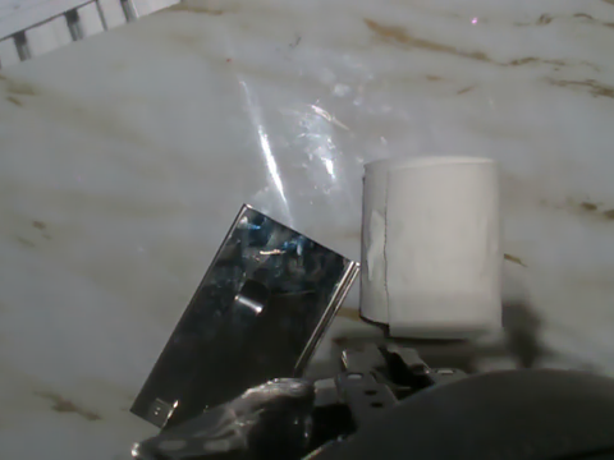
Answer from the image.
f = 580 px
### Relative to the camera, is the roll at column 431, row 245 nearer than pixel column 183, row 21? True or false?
True

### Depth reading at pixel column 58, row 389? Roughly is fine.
Around 44cm

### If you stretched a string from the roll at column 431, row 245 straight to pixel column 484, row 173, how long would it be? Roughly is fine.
Around 6cm

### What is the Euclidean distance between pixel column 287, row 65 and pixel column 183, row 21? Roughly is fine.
Around 9cm

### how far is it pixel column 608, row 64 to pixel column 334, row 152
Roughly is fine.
Around 21cm

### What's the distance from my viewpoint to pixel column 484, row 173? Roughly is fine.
Around 39cm

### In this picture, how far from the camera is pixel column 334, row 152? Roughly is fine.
Around 44cm

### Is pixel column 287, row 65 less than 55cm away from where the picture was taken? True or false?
True

